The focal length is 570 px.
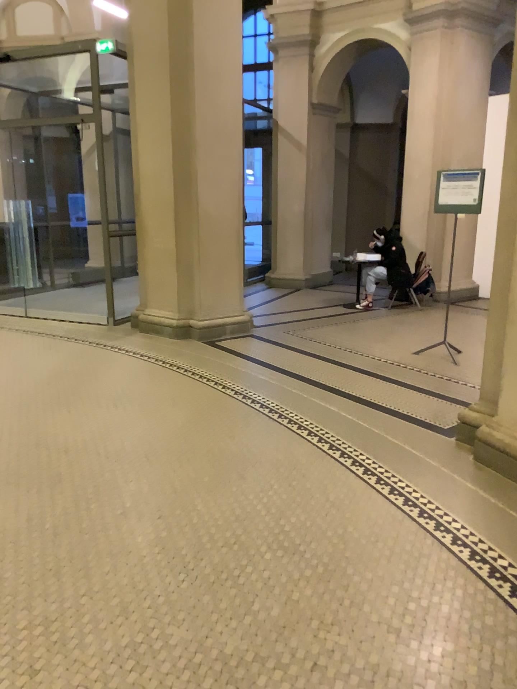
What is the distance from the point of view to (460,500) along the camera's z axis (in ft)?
9.75

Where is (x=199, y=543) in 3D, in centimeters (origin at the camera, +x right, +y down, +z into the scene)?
(-26, 94, 258)

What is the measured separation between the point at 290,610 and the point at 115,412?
238 cm

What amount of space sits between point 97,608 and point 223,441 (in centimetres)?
164

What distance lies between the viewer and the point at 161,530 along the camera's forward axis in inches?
106

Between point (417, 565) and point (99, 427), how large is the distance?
2302 millimetres

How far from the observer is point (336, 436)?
3.79 m

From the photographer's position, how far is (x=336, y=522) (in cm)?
277

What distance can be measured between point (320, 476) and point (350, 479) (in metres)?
0.17

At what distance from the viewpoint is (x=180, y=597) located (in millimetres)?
2232

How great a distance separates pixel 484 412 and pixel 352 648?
198 centimetres

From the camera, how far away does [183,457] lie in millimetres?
3459

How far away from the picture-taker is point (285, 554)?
251 centimetres

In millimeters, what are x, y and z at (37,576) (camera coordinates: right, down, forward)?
(-901, 981, 2340)

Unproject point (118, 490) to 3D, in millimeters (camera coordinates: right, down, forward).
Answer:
(-743, 818, 3051)

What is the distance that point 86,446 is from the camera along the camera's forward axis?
3582 millimetres

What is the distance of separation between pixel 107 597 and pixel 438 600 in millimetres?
1288

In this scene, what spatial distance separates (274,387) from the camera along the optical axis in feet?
15.6
